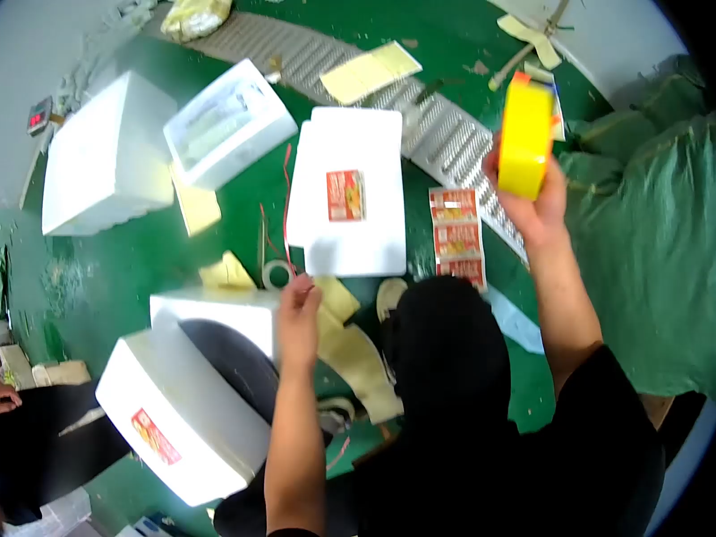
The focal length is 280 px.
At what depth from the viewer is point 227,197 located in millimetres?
783

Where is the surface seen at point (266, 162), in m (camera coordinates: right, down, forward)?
(-0.272, -0.325, 0.760)

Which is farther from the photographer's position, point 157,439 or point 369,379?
point 369,379

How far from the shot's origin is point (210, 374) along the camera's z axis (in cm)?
49.6

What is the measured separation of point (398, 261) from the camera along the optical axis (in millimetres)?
697

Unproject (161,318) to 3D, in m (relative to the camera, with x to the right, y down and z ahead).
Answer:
(-0.450, 0.119, 0.512)

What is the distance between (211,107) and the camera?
60.6 centimetres

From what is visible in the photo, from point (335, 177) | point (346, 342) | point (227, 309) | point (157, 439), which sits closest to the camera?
point (157, 439)

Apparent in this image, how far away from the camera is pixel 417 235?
0.755 metres

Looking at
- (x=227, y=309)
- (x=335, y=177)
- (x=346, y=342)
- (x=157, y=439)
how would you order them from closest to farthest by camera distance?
(x=157, y=439) → (x=227, y=309) → (x=335, y=177) → (x=346, y=342)

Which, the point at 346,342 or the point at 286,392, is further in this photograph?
the point at 346,342

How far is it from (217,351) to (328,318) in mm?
309

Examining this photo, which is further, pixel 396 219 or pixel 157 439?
pixel 396 219

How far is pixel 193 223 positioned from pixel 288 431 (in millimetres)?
743

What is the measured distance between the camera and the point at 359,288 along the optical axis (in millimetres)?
780

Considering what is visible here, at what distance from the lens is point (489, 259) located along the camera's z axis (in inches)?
29.58

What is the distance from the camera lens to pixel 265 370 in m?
0.501

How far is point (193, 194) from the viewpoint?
0.761 meters

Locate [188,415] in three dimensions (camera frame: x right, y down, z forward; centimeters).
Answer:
(-34.2, 30.8, 43.0)

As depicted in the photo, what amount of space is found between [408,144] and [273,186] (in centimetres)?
41.7

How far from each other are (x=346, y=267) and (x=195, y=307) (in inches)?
14.95

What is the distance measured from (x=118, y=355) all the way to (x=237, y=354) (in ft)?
0.831

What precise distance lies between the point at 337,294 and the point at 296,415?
1.476 feet
